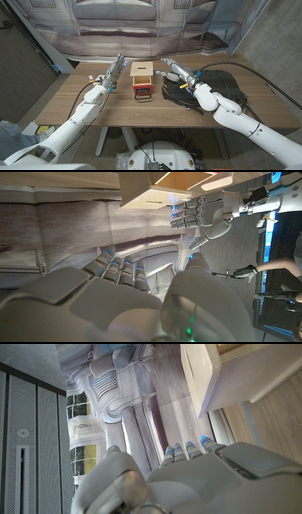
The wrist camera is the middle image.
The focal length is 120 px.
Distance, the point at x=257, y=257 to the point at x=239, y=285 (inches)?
17.4 in.
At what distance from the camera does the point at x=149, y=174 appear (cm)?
23.5 cm.
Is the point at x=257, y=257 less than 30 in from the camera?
Nope.
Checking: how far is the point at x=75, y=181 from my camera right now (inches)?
15.0 in.
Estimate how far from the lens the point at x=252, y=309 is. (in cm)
174.8 cm.
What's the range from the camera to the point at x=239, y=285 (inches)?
71.2 in.
